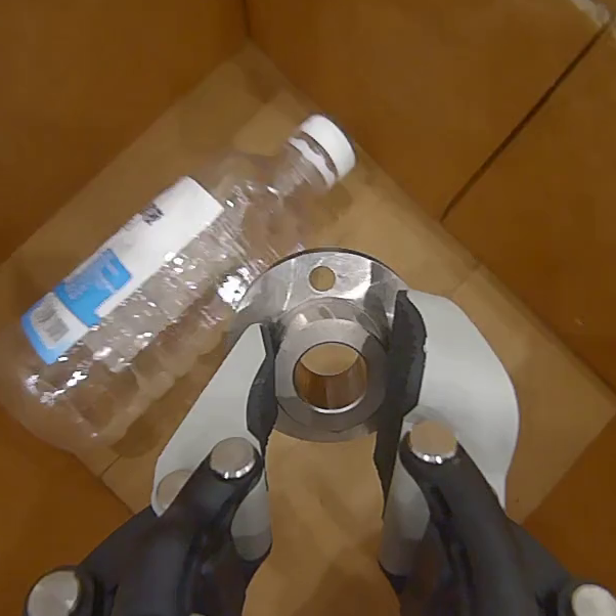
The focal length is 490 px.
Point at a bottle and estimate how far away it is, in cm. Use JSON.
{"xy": [106, 342], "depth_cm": 19.8}
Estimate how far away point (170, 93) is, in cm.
25.4
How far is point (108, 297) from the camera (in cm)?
19.3
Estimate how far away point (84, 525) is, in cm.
20.8
